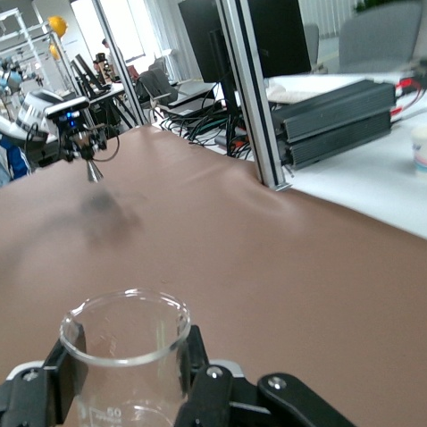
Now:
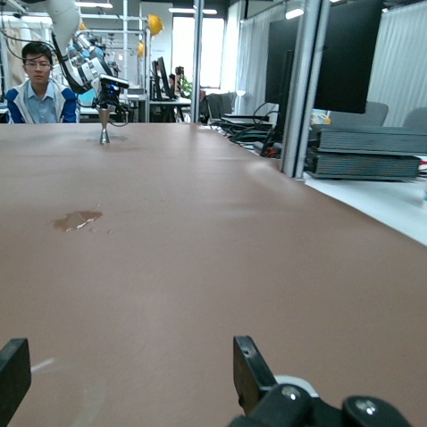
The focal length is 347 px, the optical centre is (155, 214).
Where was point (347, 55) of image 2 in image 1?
[272, 19]
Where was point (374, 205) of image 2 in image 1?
[371, 194]
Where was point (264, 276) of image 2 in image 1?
[321, 385]
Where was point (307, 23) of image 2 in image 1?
[234, 35]
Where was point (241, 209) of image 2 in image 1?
[248, 264]
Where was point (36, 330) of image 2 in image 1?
out of view
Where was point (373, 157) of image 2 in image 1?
[344, 127]
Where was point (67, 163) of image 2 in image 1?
[45, 254]
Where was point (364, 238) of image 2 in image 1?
[387, 263]
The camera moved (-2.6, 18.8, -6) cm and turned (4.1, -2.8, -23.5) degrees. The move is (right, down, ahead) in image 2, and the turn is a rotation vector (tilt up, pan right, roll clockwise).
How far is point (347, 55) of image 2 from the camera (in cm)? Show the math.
Match in image 1: (272, 19)
Lens distortion: small
Without the rotation = (272, 19) rotated by (-4.1, 2.8, 23.5) degrees = (350, 111)
Shift in y = 111 - 55 = 56 px
Pixels from centre = 111 - 214 = -103 px
Depth = (focal length * move down - pixels from centre * move ahead) / shift = (347 * 18.8 - (-103) * (-6)) / 56 = (6523.6 - 618) / 56 = 5905.6 / 56 = 105.5 cm
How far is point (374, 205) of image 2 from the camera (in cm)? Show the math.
Match in image 1: (371, 194)
Lens distortion: small
Without the rotation = (371, 194) rotated by (-4.1, 2.8, 23.5) degrees = (381, 313)
Shift in y = 313 - 205 = 108 px
Pixels from centre = 313 - 214 = 99 px
Depth = (focal length * move down - pixels from centre * move ahead) / shift = (347 * 18.8 - 99 * (-6)) / 108 = (6523.6 - (-594)) / 108 = 7117.6 / 108 = 65.9 cm
